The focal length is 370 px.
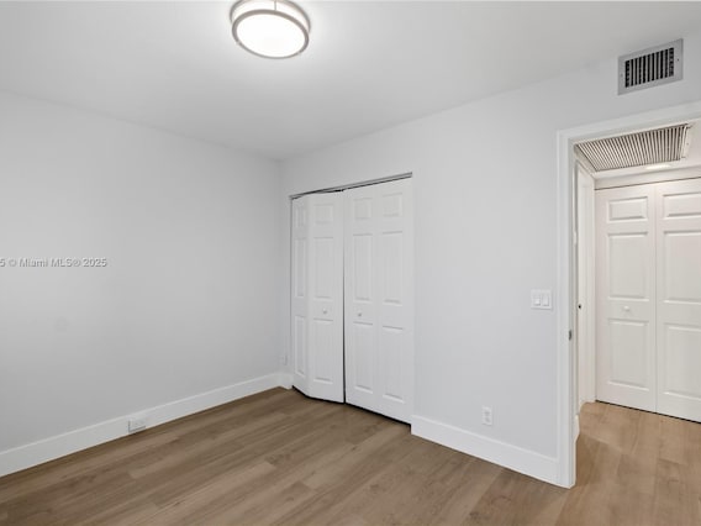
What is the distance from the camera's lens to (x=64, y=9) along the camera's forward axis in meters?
1.76

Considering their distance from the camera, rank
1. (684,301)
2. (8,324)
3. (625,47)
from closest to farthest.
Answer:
1. (625,47)
2. (8,324)
3. (684,301)

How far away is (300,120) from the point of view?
3.17 meters

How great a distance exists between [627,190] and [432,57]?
2.87m

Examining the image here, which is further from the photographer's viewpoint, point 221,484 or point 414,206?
point 414,206

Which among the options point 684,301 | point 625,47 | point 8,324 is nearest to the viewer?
point 625,47

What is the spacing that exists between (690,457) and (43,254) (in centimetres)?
504

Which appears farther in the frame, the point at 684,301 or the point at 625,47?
the point at 684,301

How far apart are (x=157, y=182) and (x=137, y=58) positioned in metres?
1.33

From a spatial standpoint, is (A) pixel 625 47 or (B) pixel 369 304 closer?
(A) pixel 625 47

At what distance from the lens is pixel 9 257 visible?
8.39 ft

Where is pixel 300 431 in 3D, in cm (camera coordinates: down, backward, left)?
(145, -316, 43)

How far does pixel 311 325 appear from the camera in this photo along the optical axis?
4.02 meters

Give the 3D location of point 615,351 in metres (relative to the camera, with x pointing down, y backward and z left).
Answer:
(0.92, -3.88, -2.75)

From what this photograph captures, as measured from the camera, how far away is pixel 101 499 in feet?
7.34

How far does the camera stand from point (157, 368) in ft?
10.9

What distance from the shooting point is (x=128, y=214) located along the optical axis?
315cm

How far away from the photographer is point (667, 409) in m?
3.59

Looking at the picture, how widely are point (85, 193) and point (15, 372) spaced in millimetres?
1404

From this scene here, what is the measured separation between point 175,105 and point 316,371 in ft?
9.24

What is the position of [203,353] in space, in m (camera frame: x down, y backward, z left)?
(0.91, -3.65, 1.48)

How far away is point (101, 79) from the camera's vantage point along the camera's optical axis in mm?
2438

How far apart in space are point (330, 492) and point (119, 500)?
1294mm
